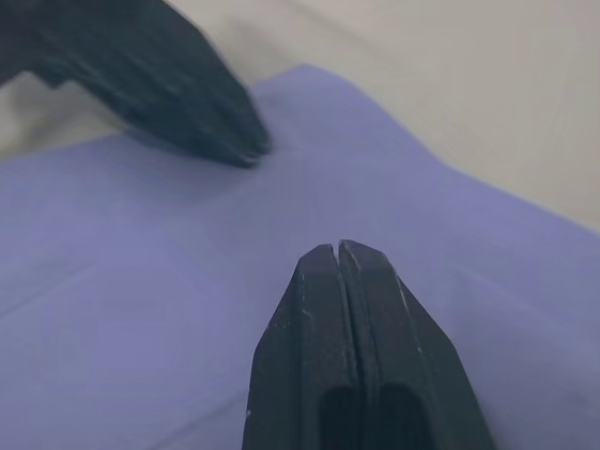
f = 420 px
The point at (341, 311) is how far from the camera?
65 millimetres.
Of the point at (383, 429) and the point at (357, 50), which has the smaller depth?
The point at (383, 429).
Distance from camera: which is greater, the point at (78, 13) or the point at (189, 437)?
The point at (78, 13).
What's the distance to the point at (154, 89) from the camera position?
109 millimetres.
